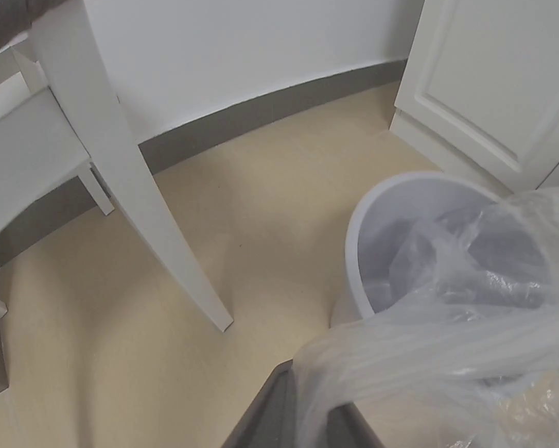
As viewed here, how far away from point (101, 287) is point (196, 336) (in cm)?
21.3

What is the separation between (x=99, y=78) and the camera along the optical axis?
97mm

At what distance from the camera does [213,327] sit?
0.41 m

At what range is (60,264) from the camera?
1.527 feet

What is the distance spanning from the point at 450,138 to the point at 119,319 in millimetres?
776

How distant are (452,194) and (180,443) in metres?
0.48

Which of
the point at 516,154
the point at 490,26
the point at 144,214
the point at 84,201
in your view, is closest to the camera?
the point at 144,214

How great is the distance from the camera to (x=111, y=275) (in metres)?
0.46

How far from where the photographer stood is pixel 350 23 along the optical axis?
23.64 inches

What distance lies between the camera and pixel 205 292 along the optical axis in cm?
28.7

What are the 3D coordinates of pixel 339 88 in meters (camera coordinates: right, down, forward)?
(0.181, -0.421, 0.759)

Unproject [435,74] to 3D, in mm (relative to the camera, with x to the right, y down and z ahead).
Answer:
(340, -335, 485)

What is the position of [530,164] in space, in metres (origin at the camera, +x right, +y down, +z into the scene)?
(0.497, -0.123, 0.388)

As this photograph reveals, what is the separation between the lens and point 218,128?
0.62 metres

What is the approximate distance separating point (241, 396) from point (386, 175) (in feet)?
1.80

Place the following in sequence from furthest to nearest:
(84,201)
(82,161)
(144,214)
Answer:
(84,201) → (144,214) → (82,161)

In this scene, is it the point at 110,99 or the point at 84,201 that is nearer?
the point at 110,99

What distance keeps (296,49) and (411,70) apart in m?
0.28

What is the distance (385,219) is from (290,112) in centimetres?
54.5

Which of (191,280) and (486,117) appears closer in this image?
(191,280)

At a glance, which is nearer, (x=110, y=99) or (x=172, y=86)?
(x=110, y=99)

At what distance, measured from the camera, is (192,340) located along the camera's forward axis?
393 millimetres

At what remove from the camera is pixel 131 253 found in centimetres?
48.3
